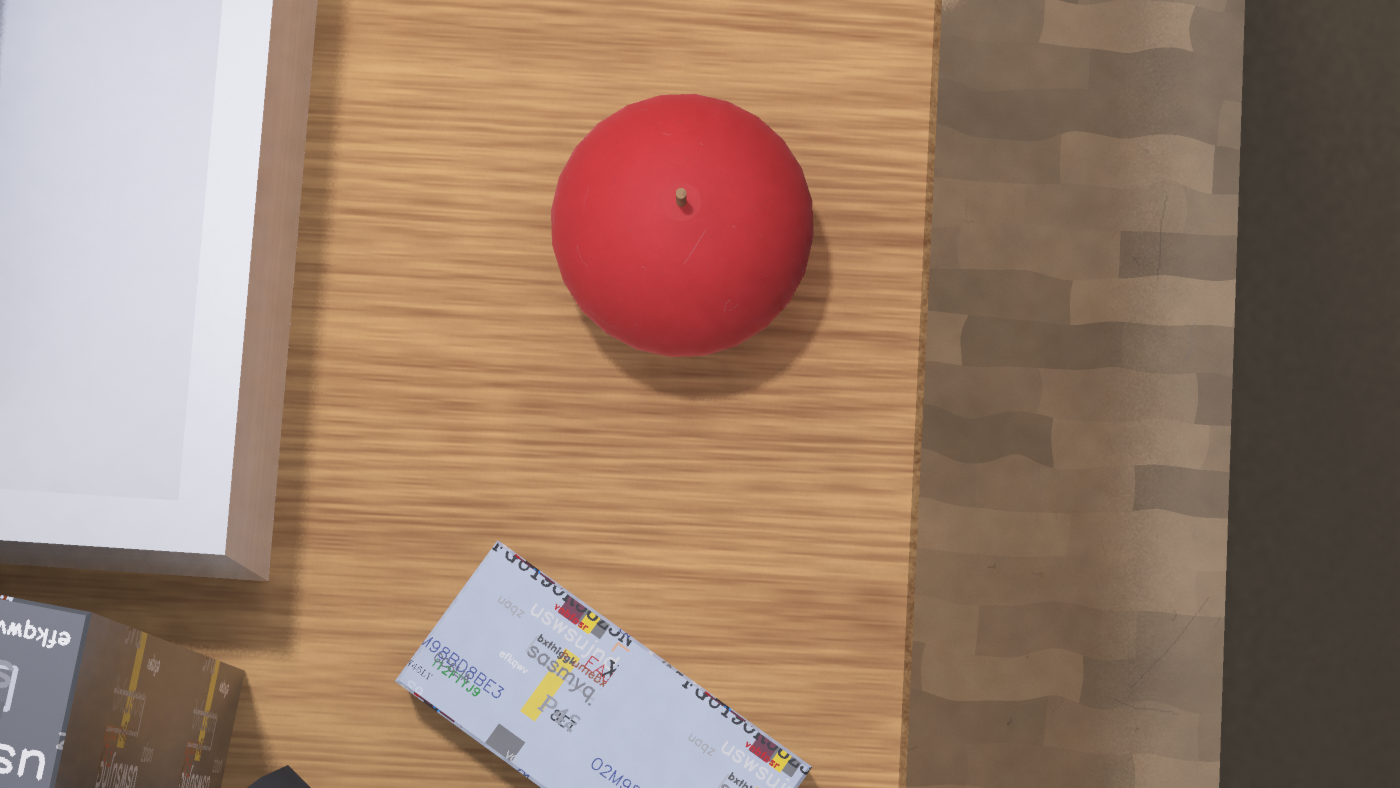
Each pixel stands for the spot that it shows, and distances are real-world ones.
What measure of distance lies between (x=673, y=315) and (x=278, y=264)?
10.0cm

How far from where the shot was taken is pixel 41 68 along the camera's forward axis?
32.90 inches

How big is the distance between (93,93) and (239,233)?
100mm

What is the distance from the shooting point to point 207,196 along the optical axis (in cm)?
75.8

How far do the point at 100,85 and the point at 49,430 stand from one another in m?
0.089

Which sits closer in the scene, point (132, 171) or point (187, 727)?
point (187, 727)

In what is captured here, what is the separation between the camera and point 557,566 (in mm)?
821

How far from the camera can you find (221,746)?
802mm

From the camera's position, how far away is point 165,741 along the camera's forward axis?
0.720 metres

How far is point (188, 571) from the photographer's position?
0.805m

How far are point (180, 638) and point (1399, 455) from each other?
0.593 meters

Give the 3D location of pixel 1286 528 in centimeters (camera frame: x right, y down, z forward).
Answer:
(26.9, 6.2, 149.9)

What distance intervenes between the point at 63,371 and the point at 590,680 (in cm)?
15.9

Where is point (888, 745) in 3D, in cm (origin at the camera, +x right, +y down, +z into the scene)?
(4.7, 8.8, 81.5)

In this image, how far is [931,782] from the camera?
5.437 feet

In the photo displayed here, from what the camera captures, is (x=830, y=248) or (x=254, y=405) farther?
(x=830, y=248)

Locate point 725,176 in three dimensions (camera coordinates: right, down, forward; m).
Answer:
(0.006, -0.052, 0.776)

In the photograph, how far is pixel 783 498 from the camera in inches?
32.41

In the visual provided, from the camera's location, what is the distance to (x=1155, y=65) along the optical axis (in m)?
1.708

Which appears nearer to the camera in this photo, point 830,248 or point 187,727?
point 187,727

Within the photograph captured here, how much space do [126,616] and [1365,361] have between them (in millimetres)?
664
